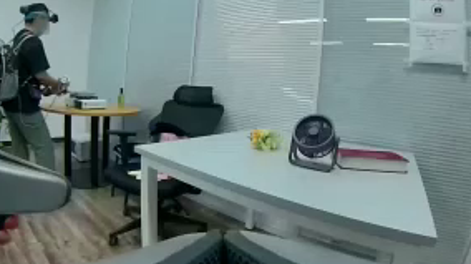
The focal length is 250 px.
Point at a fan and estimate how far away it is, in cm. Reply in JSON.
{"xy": [314, 143], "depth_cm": 85.8}
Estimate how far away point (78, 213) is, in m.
1.748
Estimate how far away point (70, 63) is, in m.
3.333
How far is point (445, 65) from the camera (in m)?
1.108
